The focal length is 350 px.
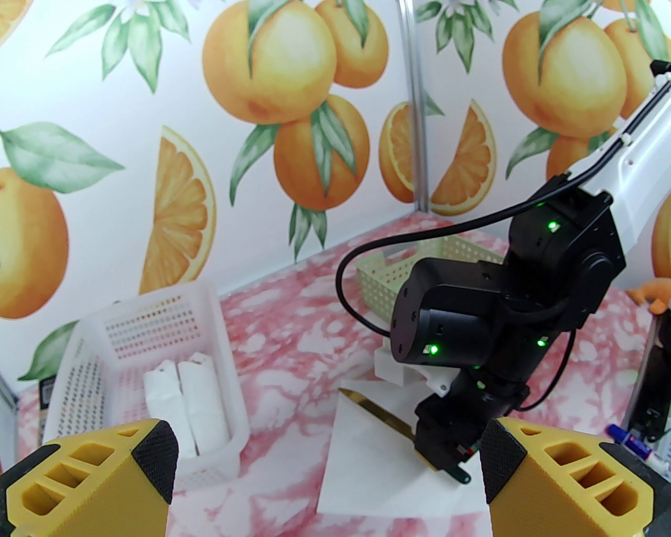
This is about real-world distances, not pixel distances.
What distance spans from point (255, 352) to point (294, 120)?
47.1cm

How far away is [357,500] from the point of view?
313 millimetres

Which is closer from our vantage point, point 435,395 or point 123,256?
point 435,395

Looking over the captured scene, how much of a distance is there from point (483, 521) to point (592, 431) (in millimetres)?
192

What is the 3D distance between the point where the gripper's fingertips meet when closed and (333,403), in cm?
37.3

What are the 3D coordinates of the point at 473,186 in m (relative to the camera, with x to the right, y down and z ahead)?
(0.384, -0.219, 0.856)

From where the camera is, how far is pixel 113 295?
588mm

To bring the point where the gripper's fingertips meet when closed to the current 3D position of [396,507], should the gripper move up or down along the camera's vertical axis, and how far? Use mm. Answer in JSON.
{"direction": "down", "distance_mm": 201}

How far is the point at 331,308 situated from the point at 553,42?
73.9 cm

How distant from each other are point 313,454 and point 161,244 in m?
0.471

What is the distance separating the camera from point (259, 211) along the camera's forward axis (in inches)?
28.62

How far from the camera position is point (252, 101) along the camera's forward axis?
2.058 feet

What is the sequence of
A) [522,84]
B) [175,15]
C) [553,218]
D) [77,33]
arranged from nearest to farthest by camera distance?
[553,218], [77,33], [175,15], [522,84]

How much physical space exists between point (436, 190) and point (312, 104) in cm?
44.9

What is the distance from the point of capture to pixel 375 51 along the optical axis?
74.1 cm

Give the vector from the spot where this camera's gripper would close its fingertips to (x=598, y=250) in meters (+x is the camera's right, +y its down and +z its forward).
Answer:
(0.167, -0.057, 0.071)

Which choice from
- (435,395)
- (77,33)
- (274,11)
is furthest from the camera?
(274,11)

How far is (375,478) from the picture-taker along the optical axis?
0.335 meters

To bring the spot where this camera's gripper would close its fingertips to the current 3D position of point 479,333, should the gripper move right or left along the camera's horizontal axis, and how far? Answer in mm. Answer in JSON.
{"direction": "right", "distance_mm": 103}

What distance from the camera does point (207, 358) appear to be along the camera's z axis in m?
0.508

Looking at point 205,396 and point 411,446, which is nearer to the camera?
point 411,446

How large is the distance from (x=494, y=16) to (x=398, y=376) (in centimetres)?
79.8

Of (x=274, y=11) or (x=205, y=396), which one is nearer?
(x=205, y=396)

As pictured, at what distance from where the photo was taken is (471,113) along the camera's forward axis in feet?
2.511

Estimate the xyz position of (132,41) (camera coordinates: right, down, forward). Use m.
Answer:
(-0.340, -0.399, 0.438)

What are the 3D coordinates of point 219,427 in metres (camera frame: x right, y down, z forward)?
(-0.134, 0.195, 0.394)

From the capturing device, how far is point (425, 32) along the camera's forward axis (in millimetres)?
745
